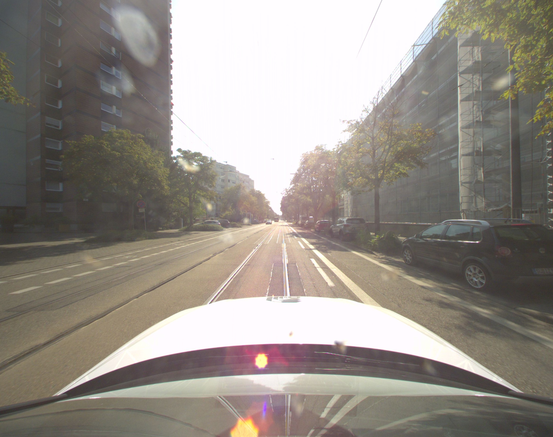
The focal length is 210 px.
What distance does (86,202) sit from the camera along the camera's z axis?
27.3 metres

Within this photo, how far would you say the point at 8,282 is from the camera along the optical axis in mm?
5799

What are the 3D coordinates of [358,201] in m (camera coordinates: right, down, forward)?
(17.59, -3.52, 44.40)

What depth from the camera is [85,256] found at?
9.54 m

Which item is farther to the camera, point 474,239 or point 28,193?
point 28,193

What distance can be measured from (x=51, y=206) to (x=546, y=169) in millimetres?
46663

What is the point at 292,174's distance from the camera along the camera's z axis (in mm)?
26603

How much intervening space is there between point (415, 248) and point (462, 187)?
511 inches

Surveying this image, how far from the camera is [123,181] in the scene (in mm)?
15708

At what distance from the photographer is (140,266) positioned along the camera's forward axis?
7.18 meters

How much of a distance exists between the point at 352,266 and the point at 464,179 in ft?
48.5

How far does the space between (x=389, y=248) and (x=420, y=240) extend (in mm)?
3113

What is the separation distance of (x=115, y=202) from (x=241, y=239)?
21396 mm

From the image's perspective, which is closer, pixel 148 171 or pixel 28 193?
pixel 148 171

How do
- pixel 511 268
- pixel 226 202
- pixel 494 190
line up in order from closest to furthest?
1. pixel 511 268
2. pixel 494 190
3. pixel 226 202

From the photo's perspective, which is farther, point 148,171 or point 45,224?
point 45,224

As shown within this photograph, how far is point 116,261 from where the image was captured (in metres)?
8.28

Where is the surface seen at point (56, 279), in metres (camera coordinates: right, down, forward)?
(-5.86, 1.60, 5.69)

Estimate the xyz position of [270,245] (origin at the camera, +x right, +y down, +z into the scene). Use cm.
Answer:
(-33, 153, 1182)

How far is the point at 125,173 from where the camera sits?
1452 cm

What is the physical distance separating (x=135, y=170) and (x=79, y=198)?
14.4m

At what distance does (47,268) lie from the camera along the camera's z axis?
735cm

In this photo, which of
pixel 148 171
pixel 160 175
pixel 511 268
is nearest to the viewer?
pixel 511 268
